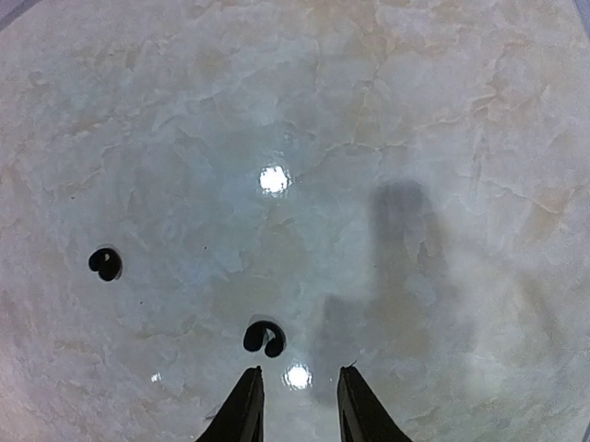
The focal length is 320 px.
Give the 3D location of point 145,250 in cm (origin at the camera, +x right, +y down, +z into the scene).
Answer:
(-10.9, 2.3, 21.0)

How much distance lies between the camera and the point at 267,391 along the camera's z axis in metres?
0.206

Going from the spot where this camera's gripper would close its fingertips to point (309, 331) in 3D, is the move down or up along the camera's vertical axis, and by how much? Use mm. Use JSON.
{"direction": "down", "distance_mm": 21}

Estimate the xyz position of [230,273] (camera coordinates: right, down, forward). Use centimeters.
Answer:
(-4.3, 3.5, 20.3)

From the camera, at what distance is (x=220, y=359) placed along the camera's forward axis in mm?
209

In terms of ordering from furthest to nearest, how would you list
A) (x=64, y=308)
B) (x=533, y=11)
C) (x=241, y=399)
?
(x=64, y=308)
(x=533, y=11)
(x=241, y=399)

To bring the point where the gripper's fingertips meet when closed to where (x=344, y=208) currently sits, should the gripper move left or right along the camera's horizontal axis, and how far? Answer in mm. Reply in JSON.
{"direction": "right", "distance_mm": 28}

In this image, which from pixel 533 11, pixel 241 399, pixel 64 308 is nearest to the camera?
pixel 241 399

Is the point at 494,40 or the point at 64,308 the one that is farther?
the point at 64,308

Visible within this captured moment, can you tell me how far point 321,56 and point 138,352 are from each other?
0.853 feet

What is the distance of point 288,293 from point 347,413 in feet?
0.411

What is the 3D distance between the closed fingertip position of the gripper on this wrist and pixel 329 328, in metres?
0.108

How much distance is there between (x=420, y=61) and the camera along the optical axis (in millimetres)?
181

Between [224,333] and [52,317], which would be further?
[52,317]

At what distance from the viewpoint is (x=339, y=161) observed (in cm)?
19.1

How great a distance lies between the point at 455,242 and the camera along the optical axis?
0.186 m

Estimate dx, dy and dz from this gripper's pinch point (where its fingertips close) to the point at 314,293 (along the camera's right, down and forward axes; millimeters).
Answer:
(11, -6, 105)

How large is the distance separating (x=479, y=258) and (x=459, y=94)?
0.110 m

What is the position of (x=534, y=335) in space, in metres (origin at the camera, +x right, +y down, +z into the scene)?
(0.182, 0.089, 0.182)

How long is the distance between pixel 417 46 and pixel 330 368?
22.9cm

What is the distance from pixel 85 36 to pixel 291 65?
0.200m

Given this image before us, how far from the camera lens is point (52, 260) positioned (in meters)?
0.223

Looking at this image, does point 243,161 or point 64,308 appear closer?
point 243,161

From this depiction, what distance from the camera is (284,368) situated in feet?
0.668

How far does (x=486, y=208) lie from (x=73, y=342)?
1.172 feet

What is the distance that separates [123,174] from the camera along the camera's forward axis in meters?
0.208

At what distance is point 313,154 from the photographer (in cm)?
19.3
